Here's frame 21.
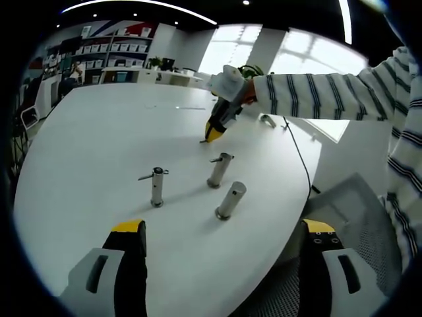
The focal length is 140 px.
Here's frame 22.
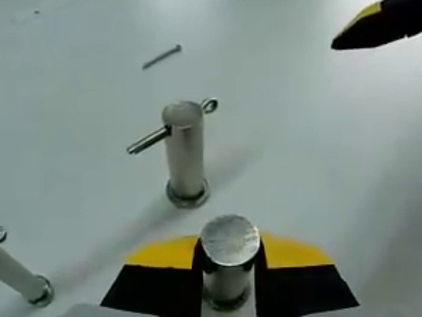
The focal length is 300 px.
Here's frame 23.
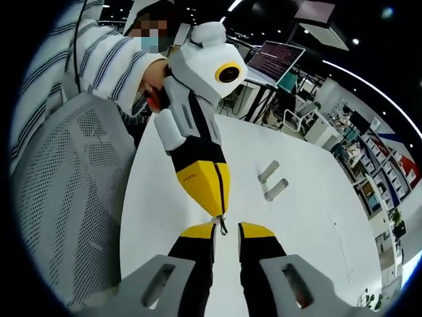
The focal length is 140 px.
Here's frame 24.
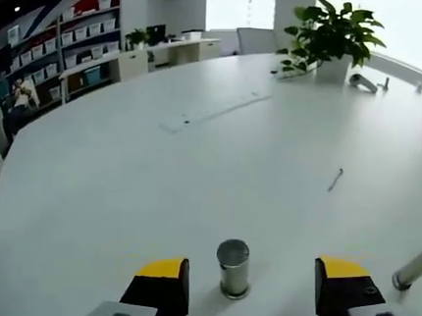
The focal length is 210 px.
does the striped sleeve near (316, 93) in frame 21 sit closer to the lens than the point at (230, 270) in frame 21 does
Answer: no
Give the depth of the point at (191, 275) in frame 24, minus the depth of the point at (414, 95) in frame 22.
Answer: -3.9 inches
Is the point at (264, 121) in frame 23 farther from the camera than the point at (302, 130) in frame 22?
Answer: yes
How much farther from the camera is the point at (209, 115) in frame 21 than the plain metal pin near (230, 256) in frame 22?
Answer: 19.5 inches
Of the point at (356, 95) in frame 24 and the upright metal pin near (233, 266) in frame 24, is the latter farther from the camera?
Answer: no
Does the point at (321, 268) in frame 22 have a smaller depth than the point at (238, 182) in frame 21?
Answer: yes
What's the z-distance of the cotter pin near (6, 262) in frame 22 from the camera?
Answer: 4.0 inches
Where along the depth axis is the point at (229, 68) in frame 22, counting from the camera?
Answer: 11.0 inches
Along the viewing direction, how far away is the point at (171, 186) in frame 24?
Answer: 10.1 inches
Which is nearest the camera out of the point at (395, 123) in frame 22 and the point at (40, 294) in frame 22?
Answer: the point at (40, 294) in frame 22
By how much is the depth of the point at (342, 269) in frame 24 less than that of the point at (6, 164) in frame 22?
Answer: 4.5 inches
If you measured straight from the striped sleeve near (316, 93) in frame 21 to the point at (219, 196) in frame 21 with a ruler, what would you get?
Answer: 11.5 inches
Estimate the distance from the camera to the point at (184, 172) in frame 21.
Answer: 10.0 inches
